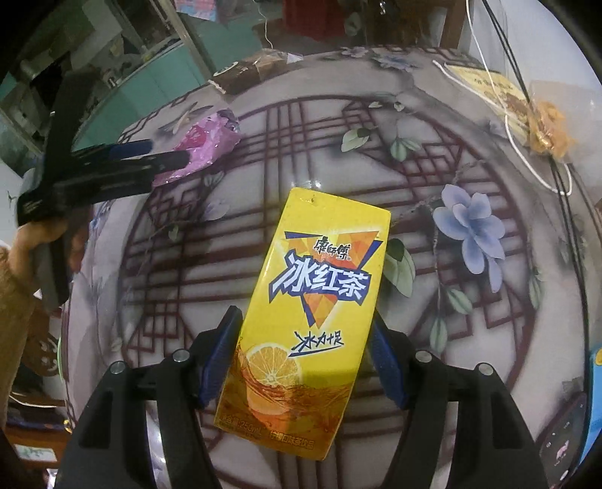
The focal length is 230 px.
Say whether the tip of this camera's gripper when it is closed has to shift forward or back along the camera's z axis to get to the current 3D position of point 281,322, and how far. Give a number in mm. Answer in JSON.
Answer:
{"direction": "back", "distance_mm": 31}

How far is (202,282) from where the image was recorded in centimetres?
18.7

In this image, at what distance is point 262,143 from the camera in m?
0.237

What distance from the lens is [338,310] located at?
0.098 m

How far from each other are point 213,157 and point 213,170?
0.019 m

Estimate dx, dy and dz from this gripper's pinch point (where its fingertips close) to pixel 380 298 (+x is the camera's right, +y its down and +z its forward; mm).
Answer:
(53, -5, 22)

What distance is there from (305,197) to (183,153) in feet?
0.476

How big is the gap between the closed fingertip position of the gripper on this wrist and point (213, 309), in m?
0.087

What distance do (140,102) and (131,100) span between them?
124 millimetres

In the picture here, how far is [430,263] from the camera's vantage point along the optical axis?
151 mm

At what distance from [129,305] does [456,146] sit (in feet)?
1.284

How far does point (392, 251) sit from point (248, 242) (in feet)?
0.378

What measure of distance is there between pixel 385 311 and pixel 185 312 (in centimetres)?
16.3

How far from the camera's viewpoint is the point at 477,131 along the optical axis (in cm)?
18.4

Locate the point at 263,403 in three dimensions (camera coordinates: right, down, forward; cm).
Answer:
(-1.7, 6.6, 8.6)

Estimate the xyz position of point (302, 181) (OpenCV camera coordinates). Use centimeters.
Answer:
(0.0, -6.5, 20.3)

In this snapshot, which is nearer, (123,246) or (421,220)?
(421,220)

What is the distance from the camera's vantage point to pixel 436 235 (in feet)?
0.516

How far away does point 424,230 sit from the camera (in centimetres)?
16.1

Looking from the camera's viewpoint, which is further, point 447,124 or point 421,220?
point 447,124

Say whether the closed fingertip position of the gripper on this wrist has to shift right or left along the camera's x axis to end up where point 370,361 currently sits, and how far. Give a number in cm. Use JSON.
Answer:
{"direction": "right", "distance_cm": 4.4}

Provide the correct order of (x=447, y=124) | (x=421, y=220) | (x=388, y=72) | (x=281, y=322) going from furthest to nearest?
(x=388, y=72) > (x=447, y=124) > (x=421, y=220) > (x=281, y=322)

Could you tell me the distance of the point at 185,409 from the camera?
0.049 m

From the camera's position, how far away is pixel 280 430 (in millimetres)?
81

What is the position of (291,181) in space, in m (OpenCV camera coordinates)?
(-0.010, -0.066, 0.206)

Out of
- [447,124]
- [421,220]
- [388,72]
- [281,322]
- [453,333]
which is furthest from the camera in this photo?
[388,72]

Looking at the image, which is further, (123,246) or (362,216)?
(123,246)
